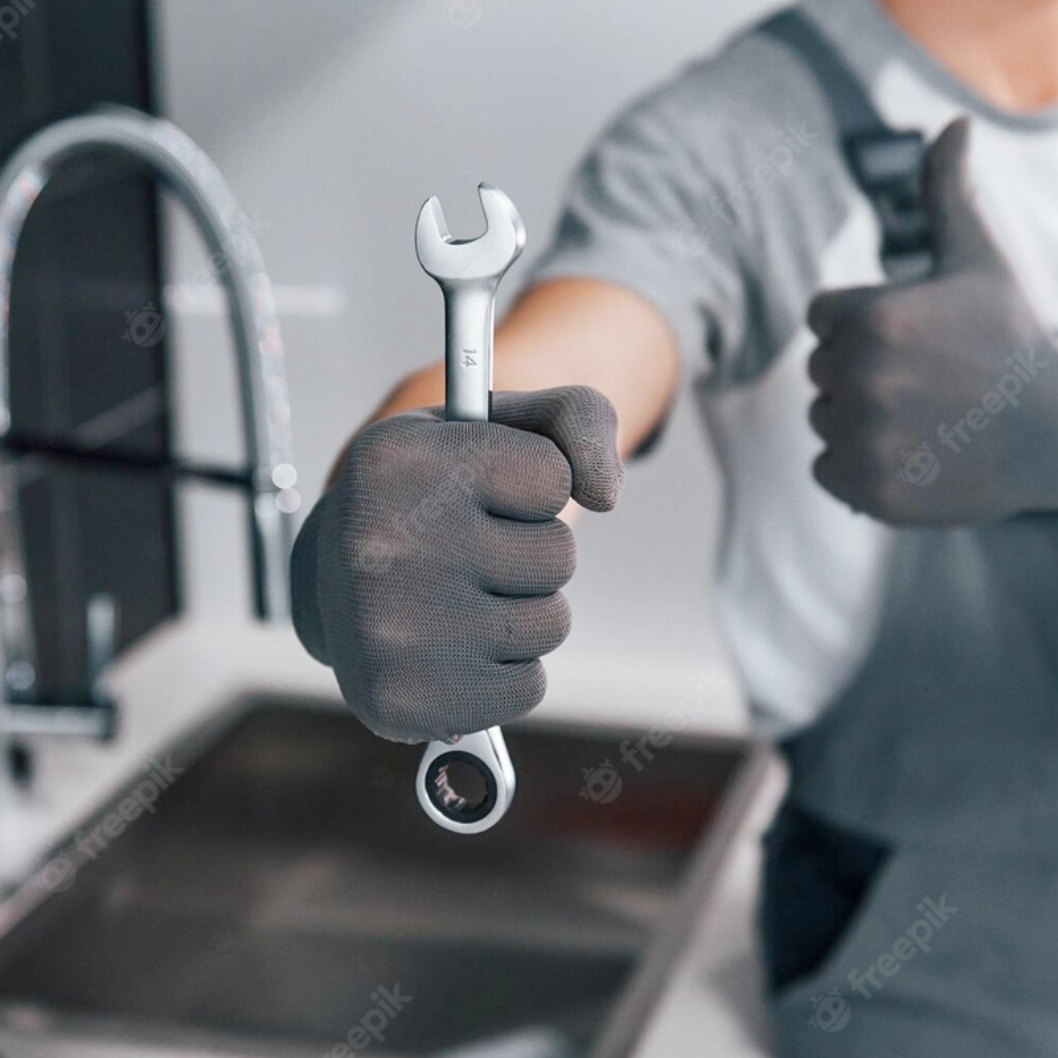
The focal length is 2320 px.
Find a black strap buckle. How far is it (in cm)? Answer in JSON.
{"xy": [894, 196], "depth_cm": 96.3}
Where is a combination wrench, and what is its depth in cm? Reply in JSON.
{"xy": [468, 401], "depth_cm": 71.1}
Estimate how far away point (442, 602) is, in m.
0.730
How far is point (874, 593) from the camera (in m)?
1.192
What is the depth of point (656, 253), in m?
1.111
